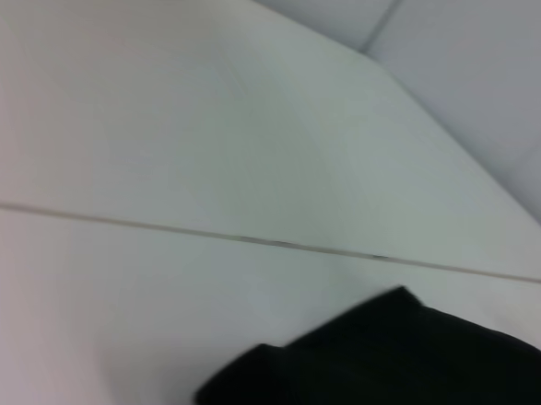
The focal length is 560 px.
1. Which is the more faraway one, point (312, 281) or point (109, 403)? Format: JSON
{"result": "point (312, 281)"}
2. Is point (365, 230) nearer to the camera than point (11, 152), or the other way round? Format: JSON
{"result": "point (11, 152)"}
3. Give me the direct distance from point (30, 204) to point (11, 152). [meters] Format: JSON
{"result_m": 0.040}
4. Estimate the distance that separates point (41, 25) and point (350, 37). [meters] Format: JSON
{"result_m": 0.711}
